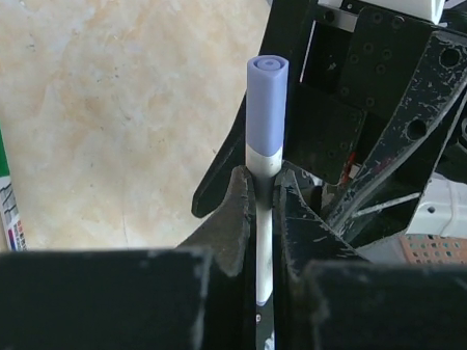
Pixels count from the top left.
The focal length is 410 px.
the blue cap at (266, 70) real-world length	0.031 meters
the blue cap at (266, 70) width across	0.012 meters
